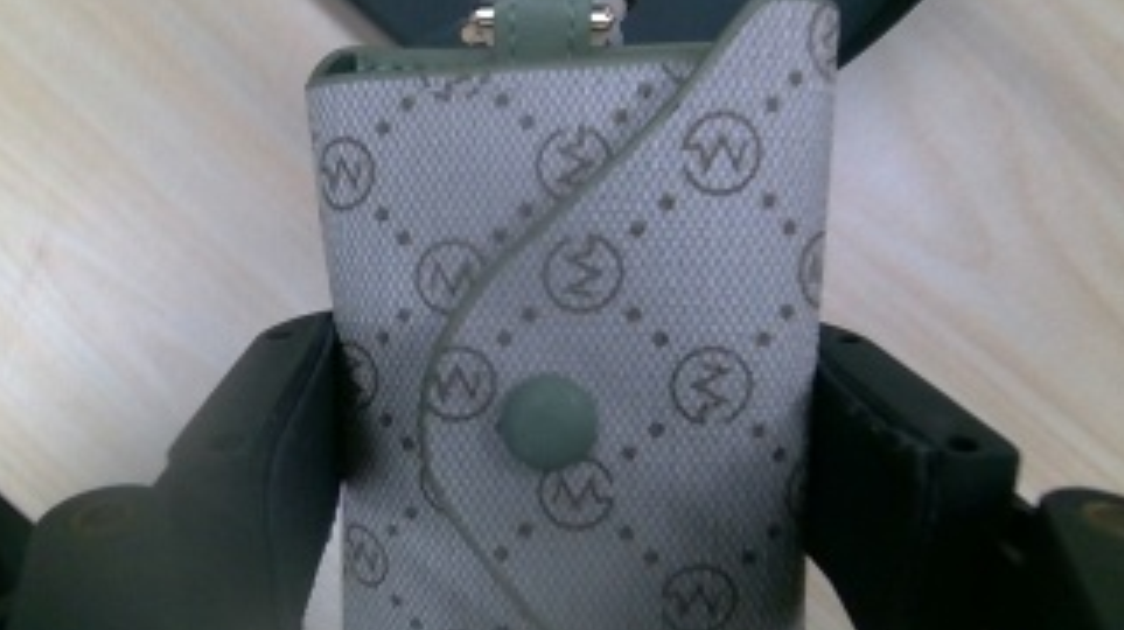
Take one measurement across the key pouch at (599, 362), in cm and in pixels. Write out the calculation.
Actual size ≈ 5.0 cm
Endpoints: (348, 362), (810, 362)
Apparent size = 810 − 348 = 462 px
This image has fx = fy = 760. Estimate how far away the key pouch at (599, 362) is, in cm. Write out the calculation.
Distance = focal length × actual size / apparent size = 760 × 5.0 / 462 = 8.2 cm
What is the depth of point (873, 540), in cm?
7.4
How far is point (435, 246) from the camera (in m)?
0.08
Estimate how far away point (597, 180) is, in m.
0.08
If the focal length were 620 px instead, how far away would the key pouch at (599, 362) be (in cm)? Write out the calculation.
Distance = focal length × actual size / apparent size = 620 × 5.0 / 462 = 6.7 cm
